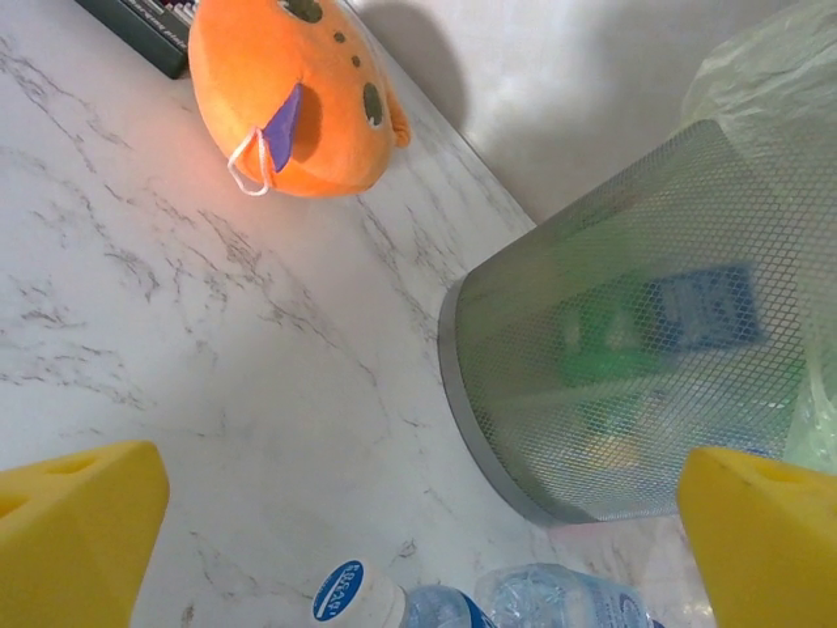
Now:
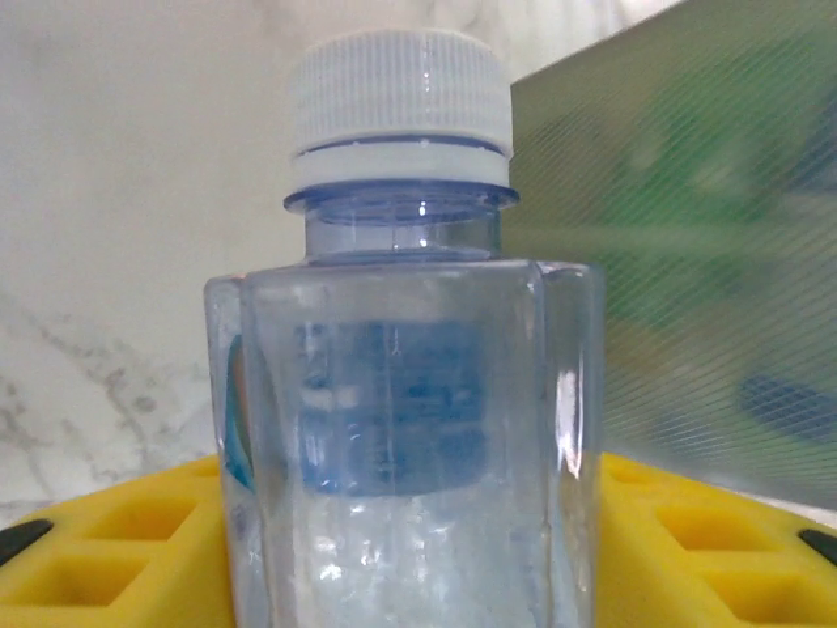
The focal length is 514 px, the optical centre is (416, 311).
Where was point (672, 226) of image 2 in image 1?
[602, 383]
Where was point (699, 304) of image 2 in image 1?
[634, 420]
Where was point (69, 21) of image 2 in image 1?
[251, 409]
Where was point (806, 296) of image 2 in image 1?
[685, 405]
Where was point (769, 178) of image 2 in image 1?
[642, 352]
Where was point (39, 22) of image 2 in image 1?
[242, 420]
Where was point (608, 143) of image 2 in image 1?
[547, 340]
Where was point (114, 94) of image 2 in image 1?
[281, 437]
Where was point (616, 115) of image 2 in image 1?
[545, 322]
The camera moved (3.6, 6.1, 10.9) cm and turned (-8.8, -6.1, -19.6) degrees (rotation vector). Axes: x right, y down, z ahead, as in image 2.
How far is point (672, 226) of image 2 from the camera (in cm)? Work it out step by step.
Same point in image 1: (602, 383)
Lens distortion: small
With the camera's turn undone = (602, 383) rotated by (8.8, 6.1, 19.6) degrees = (638, 375)
Shift in y = 375 − 226 = 149 px
Pixels from centre = 375 − 311 = 64 px
Depth = (focal length × move down − pixels from centre × move ahead) ÷ shift = (514 × 6.1 − 64 × 10.9) ÷ 149 = (3135.4 − 697.6) ÷ 149 = 2437.8 ÷ 149 = 16.4 cm
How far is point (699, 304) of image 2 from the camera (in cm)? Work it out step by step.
Same point in image 1: (634, 420)
Lens distortion: small
With the camera's turn undone = (634, 420) rotated by (8.8, 6.1, 19.6) degrees = (655, 421)
Shift in y = 421 − 304 = 117 px
Pixels from centre = 421 − 311 = 110 px
Depth = (focal length × move down − pixels from centre × move ahead) ÷ shift = (514 × 6.1 − 110 × 10.9) ÷ 117 = (3135.4 − 1199) ÷ 117 = 1936.4 ÷ 117 = 16.6 cm
